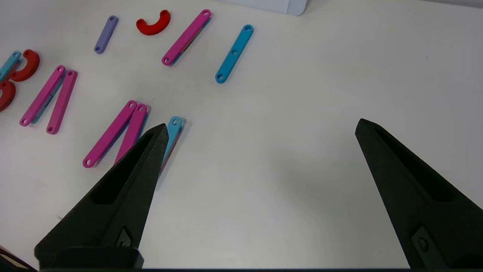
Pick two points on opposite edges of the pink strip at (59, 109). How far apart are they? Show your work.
Physical size ≈ 12.7 cm
Opposite edges: (51, 134), (73, 70)
Apparent size = √((73 - 51)² + (134 - 70)²) = 68 px
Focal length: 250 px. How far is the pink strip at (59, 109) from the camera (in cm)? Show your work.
Distance from the camera = focal length · physical size / apparent size = 250 · 12.7 / 68 = 46.7 cm
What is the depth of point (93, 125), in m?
0.42
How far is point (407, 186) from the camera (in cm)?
8.6
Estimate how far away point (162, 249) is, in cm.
33.2
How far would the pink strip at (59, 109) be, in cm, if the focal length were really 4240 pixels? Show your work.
Distance from the camera = focal length · physical size / apparent size = 4240 · 12.7 / 68 = 791.9 cm
